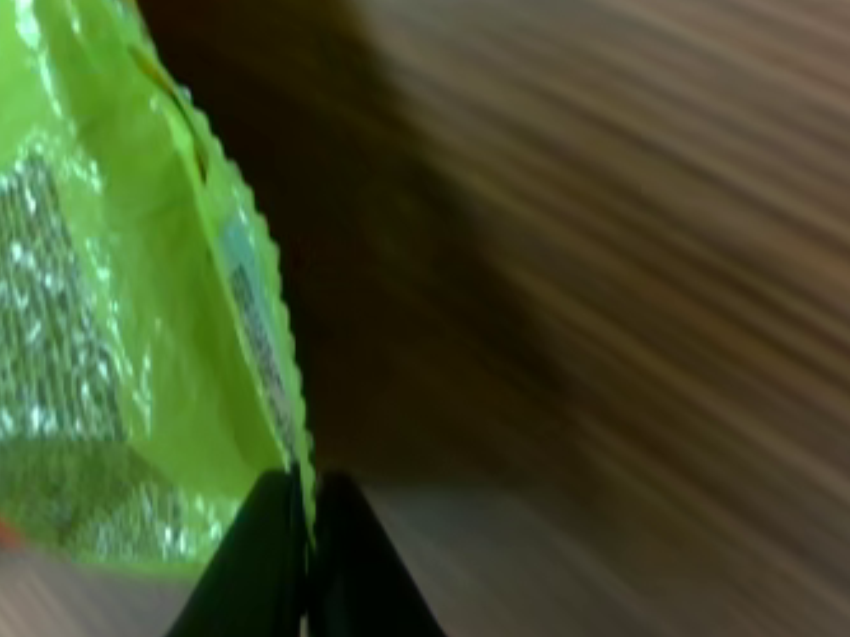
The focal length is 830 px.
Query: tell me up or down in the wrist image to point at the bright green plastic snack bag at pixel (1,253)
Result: Up.
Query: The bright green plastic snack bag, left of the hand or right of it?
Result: Left.
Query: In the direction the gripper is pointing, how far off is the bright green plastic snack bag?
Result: 36 millimetres.
